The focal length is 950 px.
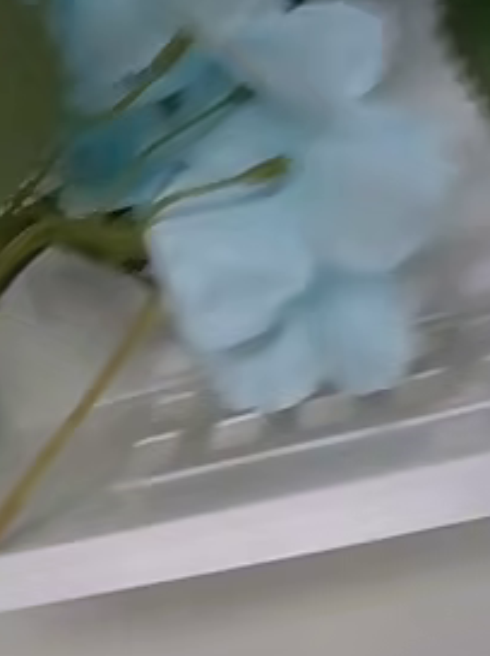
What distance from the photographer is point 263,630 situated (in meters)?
0.347

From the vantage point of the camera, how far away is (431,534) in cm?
33.6

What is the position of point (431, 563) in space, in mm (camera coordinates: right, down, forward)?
(65, 83, 338)

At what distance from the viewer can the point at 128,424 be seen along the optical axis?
0.300 m

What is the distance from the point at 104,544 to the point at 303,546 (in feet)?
0.152

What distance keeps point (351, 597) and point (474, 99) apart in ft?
0.568

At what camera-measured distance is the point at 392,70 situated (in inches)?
11.98

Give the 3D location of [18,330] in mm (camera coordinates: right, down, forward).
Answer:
(-80, 1, 325)

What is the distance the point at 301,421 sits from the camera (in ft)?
0.850

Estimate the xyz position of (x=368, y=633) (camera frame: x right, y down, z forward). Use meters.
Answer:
(0.044, 0.111, 0.344)

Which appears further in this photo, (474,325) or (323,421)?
(474,325)

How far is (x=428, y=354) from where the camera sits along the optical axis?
11.20 inches

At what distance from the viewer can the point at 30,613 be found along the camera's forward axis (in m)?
0.355

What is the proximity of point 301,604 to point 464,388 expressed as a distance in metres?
0.133

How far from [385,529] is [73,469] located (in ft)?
0.326

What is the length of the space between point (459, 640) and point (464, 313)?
12.0 centimetres

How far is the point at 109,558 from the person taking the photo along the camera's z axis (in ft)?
0.716

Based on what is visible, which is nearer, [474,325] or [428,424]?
[428,424]

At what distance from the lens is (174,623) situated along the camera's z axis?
35.0cm
